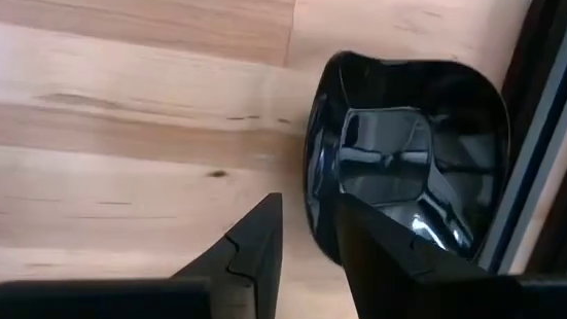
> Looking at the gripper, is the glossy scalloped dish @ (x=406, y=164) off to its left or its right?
right
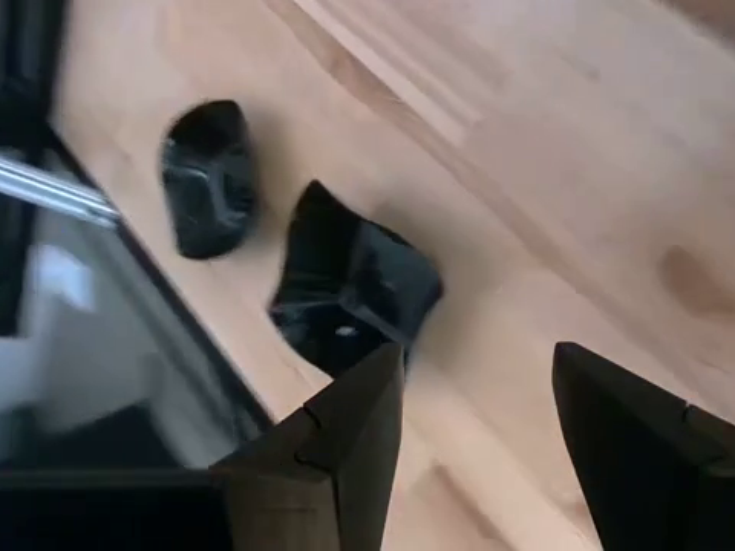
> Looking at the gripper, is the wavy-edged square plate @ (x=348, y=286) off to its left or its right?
left
